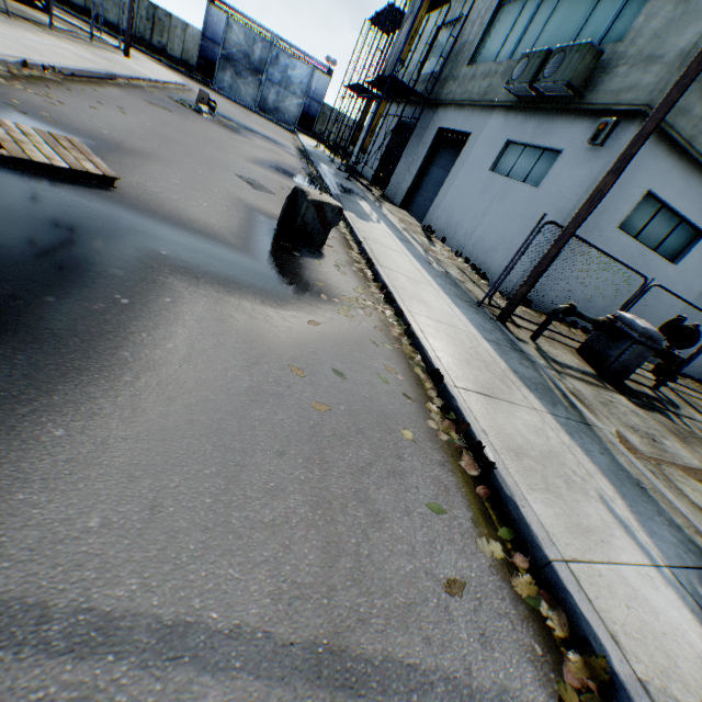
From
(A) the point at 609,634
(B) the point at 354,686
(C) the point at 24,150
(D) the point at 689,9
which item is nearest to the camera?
(B) the point at 354,686

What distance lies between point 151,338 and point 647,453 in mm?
6590

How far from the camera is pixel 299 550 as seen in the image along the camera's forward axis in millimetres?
1970

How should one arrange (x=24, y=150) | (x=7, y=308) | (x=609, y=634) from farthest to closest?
(x=24, y=150) > (x=7, y=308) > (x=609, y=634)

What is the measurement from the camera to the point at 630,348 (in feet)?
25.3

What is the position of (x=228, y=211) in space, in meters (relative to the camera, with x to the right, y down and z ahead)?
(-2.16, -2.47, 6.20)

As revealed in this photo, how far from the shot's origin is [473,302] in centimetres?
812

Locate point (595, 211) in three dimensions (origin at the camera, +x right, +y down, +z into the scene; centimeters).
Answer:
(627, -360, 902)

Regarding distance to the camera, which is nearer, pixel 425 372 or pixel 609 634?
pixel 609 634

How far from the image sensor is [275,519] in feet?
6.73

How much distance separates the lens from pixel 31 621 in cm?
131

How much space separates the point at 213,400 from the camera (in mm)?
2561

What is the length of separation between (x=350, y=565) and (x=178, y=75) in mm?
36650

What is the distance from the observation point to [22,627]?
1.29m

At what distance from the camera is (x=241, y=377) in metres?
2.89

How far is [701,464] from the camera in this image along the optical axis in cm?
589

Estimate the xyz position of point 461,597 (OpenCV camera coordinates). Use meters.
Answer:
(0.68, 1.51, 2.16)

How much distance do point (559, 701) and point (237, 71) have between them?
1703 inches

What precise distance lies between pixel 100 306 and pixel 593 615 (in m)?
4.17

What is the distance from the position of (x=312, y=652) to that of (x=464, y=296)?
25.0ft

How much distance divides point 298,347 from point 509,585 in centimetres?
263

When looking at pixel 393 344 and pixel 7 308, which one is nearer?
pixel 7 308

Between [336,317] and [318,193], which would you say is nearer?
[336,317]
